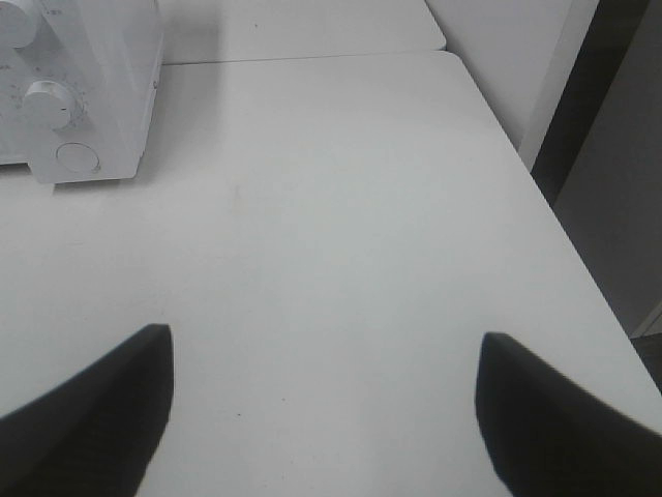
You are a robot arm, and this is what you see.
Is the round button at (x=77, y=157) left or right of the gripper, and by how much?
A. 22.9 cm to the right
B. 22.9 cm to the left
B.
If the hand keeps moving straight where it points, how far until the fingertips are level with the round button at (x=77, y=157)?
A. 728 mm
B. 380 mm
B.
